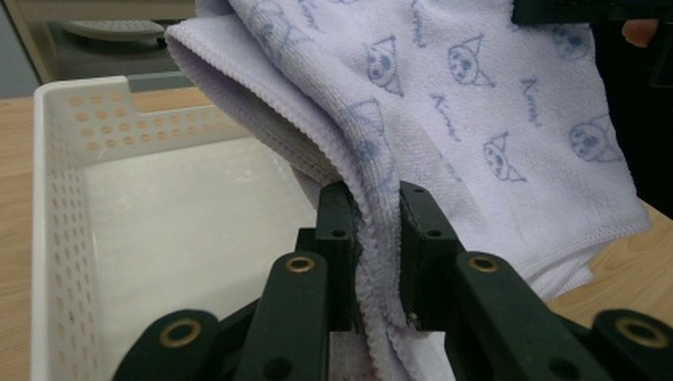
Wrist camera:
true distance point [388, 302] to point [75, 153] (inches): 13.4
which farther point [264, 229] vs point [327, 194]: point [264, 229]
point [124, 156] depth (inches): 13.5
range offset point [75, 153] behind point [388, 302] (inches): 8.7
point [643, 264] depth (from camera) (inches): 14.6
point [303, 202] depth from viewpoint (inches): 13.8
